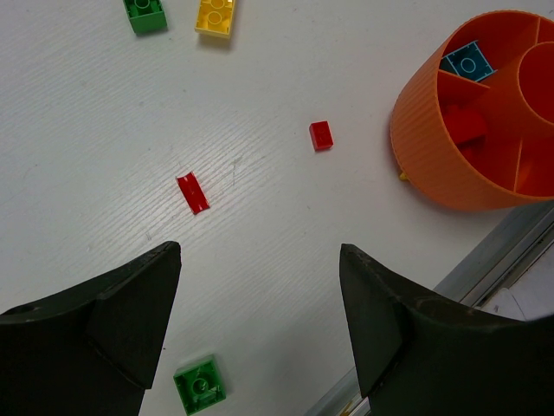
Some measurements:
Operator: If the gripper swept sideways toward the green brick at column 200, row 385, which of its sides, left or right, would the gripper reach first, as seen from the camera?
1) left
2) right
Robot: 2
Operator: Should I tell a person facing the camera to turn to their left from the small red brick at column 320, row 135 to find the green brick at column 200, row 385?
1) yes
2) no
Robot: 2
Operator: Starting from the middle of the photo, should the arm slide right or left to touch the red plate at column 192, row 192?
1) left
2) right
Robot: 1
